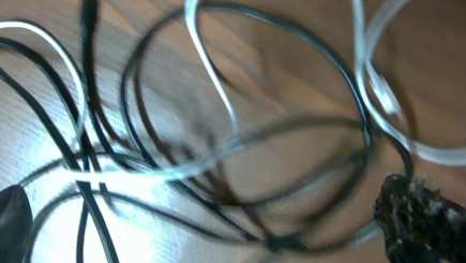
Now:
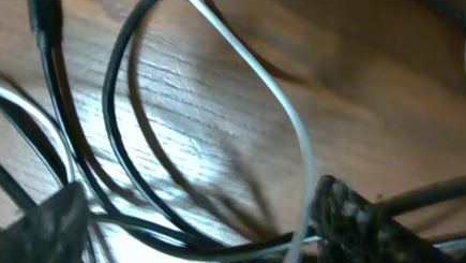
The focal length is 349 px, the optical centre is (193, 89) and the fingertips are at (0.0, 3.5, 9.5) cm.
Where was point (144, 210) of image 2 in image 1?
[131, 155]
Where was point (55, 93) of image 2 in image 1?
[86, 69]
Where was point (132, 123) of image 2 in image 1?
[133, 98]
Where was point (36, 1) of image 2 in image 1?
[86, 9]
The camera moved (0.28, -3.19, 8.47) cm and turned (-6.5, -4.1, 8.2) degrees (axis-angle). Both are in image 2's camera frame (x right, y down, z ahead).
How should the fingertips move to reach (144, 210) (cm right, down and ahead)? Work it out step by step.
In image 1: (131, 155)
Lens distortion: small
With the camera's turn undone = (131, 155) rotated by (6.5, 4.1, -8.2) degrees = (164, 121)
Parallax in y = 121 − 210 = -89 px
Pixels from centre = 121 − 89 = 32 px
Depth = (focal length × move down − pixels from centre × move ahead) / parallax = (349 × (-3.19) − 32 × 8.47) / (-89) = (-1113.31 − 271.04) / (-89) = -1384.35 / (-89) = 15.6 cm
Right of the camera = (x − centre x) × depth / focal length = (144 − 193) × 15.6 / 349 = -2.2 cm
Down from the camera = (y − centre y) × depth / focal length = (210 − 89) × 15.6 / 349 = 5.4 cm
Offset = (right, down, depth) − fingertips = (-2.2, 5.4, 15.6) − (0.0, 3.5, 9.5) = (-2.2, 1.9, 6.1) cm
Would the fingertips close on that exact spot? no
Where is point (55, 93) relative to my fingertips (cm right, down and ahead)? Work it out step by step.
In image 1: (86, 69)
Lens distortion: small
With the camera's turn undone = (86, 69) rotated by (6.5, 4.1, -8.2) degrees = (107, 43)
Parallax in x = 107 − 55 = 52 px
Pixels from centre = 107 − 193 = -86 px
Depth = (focal length × move right − pixels from centre × move ahead) / parallax = (349 × 0.28 − (-86) × 8.47) / 52 = (97.72 − (-728.42)) / 52 = 826.14 / 52 = 15.9 cm
Right of the camera = (x − centre x) × depth / focal length = (55 − 193) × 15.9 / 349 = -6.3 cm
Down from the camera = (y − centre y) × depth / focal length = (93 − 89) × 15.9 / 349 = 0.2 cm
Offset = (right, down, depth) − fingertips = (-6.3, 0.2, 15.9) − (0.0, 3.5, 9.5) = (-6.3, -3.3, 6.4) cm
Would the fingertips close on that exact spot? no
